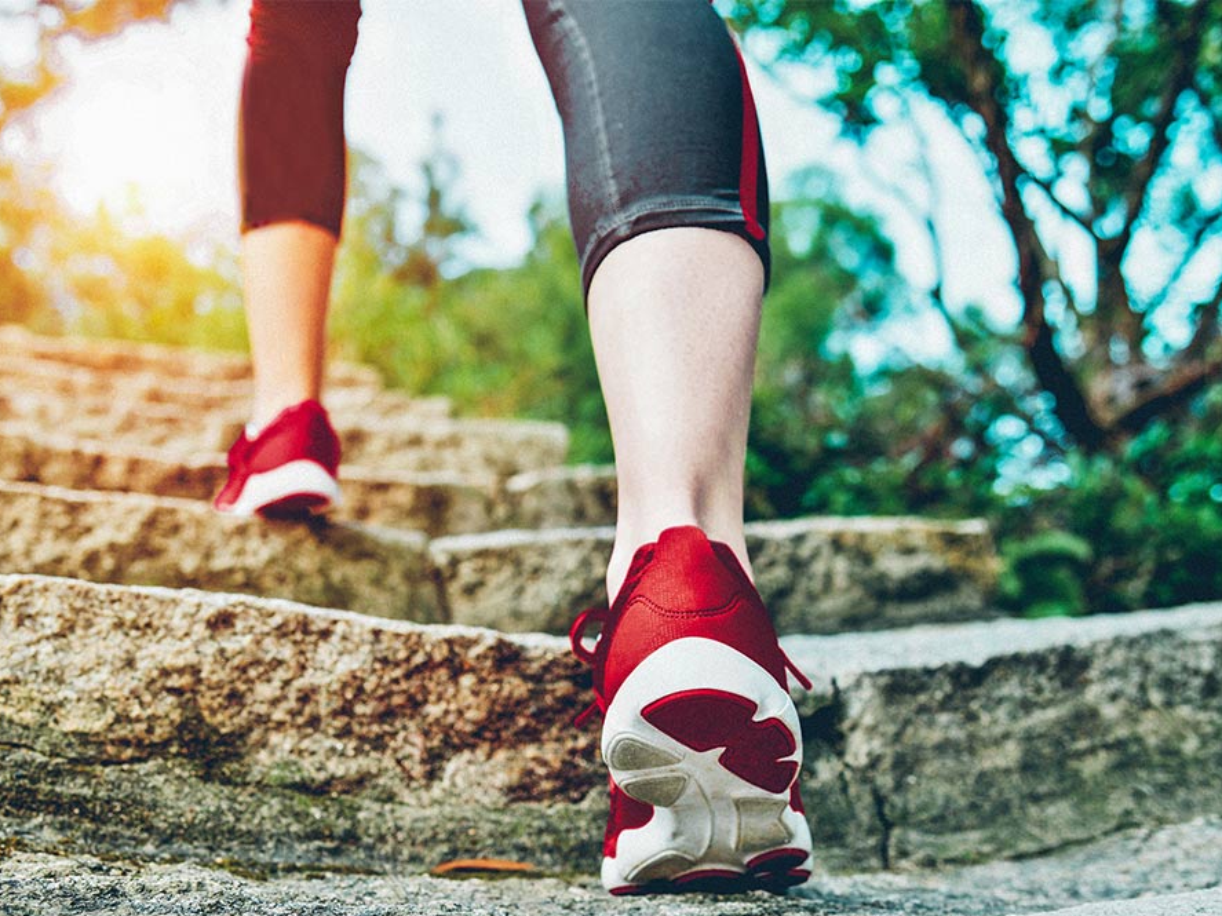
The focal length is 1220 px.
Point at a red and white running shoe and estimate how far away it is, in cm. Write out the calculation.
Location: (695, 727)
Edge pixels: (668, 529), (718, 889)
Size in pixels = √((718 − 668)² + (889 − 529)²) = 363 px
Physical size ≈ 18.2 cm
Depth = focal length × physical size ÷ size in pixels = 1220 × 18.2 ÷ 363 = 61.2 cm
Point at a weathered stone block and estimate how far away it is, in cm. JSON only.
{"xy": [104, 462], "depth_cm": 115.7}
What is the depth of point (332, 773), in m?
0.71
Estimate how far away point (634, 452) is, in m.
0.63
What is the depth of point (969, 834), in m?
0.80
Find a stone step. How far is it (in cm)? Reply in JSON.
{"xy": [316, 557], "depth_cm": 91.9}
